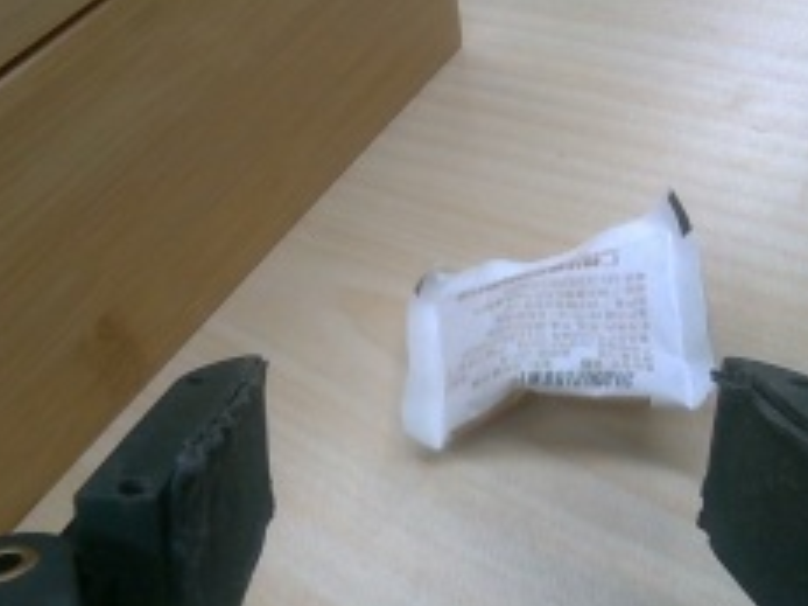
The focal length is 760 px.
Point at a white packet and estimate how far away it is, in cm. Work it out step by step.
Position in the image: (582, 324)
Endpoints: (409, 342), (703, 297)
Size in the image = sqrt((703 - 409)^2 + (342 - 297)^2) = 297 px
Actual size ≈ 6.1 cm
Depth = focal length * actual size / size in the image = 760 * 6.1 / 297 = 15.6 cm
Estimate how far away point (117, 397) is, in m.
0.17
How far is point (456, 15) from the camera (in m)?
0.23
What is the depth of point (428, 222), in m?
0.20
